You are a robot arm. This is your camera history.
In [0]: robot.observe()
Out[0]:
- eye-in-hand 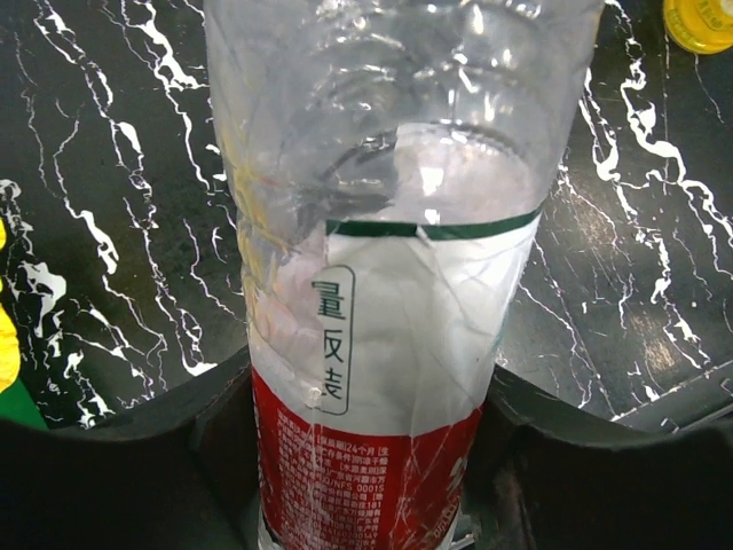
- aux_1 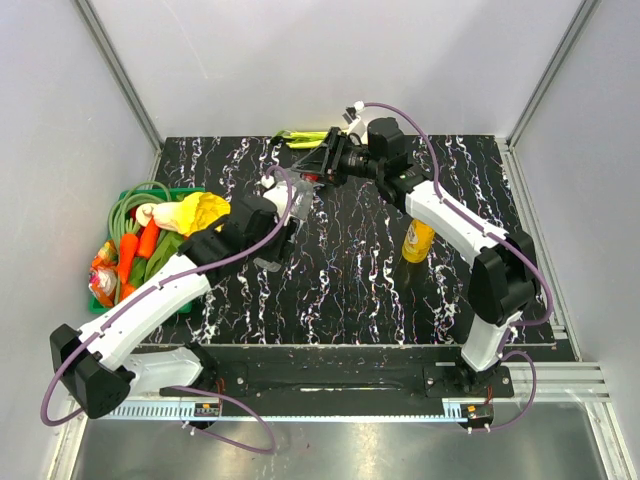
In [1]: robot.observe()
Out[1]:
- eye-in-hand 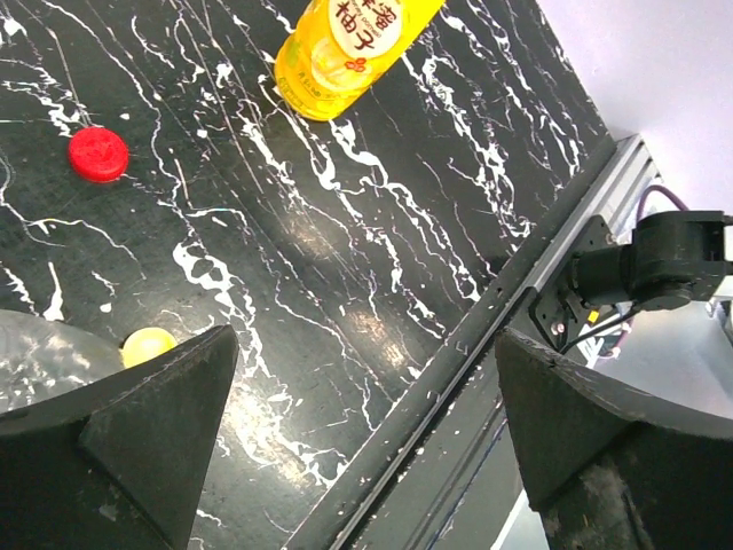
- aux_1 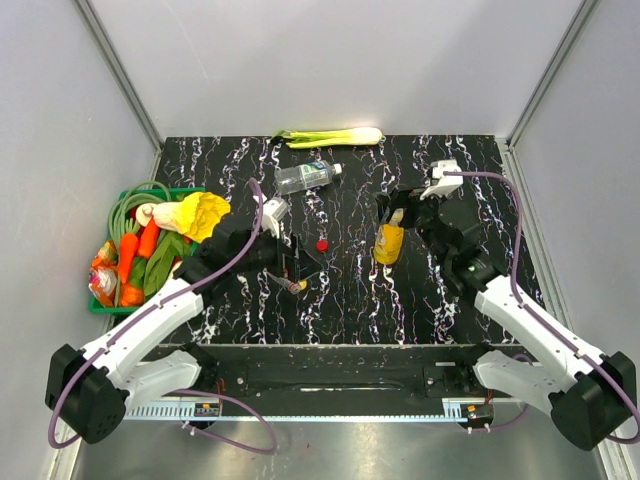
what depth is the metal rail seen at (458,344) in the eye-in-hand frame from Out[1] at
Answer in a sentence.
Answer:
Relative to the camera, the metal rail seen at (458,344) in the eye-in-hand frame from Out[1] sits at a depth of 42 cm.
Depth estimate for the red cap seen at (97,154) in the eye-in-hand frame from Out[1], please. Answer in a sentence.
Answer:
The camera sees the red cap seen at (97,154) in the eye-in-hand frame from Out[1] at a depth of 27 cm.
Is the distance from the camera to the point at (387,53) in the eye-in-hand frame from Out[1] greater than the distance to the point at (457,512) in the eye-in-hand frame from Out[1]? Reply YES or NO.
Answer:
NO.
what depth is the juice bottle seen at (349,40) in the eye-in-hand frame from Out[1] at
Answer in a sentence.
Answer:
The camera is separated from the juice bottle seen at (349,40) in the eye-in-hand frame from Out[1] by 28 cm.
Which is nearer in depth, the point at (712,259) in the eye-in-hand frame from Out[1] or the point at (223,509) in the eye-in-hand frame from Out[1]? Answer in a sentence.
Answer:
Of the point at (712,259) in the eye-in-hand frame from Out[1] and the point at (223,509) in the eye-in-hand frame from Out[1], nearest the camera position is the point at (223,509) in the eye-in-hand frame from Out[1].
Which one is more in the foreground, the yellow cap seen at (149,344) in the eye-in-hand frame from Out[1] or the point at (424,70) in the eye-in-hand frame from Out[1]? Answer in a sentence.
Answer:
Comparing the yellow cap seen at (149,344) in the eye-in-hand frame from Out[1] and the point at (424,70) in the eye-in-hand frame from Out[1], the smaller distance from the camera belongs to the yellow cap seen at (149,344) in the eye-in-hand frame from Out[1].
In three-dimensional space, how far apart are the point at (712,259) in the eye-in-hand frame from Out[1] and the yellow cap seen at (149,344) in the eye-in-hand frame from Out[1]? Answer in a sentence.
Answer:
The point at (712,259) in the eye-in-hand frame from Out[1] and the yellow cap seen at (149,344) in the eye-in-hand frame from Out[1] are 46 cm apart.
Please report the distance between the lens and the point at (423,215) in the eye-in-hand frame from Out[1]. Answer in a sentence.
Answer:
The point at (423,215) in the eye-in-hand frame from Out[1] is at a depth of 42 cm.
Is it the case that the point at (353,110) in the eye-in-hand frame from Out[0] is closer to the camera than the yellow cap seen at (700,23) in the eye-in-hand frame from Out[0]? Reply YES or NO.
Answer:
YES.
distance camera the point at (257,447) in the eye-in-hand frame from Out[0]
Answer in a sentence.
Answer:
The camera sees the point at (257,447) in the eye-in-hand frame from Out[0] at a depth of 10 cm.
